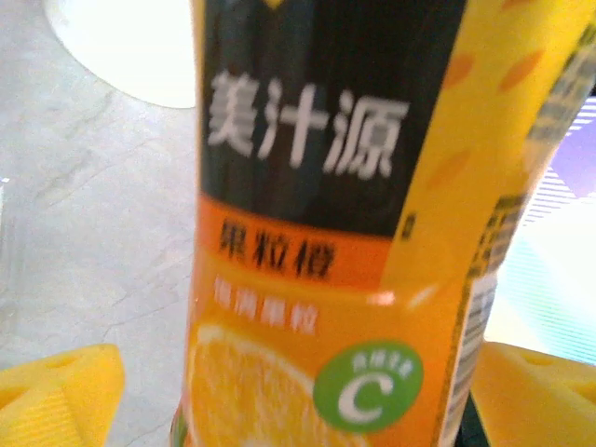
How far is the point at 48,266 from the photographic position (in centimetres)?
27.4

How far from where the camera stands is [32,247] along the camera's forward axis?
27.4 centimetres

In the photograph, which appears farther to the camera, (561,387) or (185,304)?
(185,304)

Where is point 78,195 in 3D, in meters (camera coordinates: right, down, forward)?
(-0.188, -0.026, 0.318)

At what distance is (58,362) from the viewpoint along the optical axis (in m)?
0.079

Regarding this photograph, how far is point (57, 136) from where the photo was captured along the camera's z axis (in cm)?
33.4

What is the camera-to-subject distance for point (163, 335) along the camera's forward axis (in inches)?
11.89

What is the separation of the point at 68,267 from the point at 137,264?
0.054 meters

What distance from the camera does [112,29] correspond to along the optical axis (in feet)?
1.192

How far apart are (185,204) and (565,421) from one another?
368mm

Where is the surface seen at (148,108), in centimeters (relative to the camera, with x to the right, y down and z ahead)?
(-17.0, -13.7, 42.8)

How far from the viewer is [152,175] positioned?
381mm

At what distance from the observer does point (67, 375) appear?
72mm

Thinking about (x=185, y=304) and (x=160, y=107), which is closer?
(x=185, y=304)

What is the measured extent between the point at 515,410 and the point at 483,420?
15 millimetres

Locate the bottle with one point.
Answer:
(317, 233)

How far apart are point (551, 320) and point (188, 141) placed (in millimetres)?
602

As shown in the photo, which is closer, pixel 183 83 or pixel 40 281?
pixel 40 281
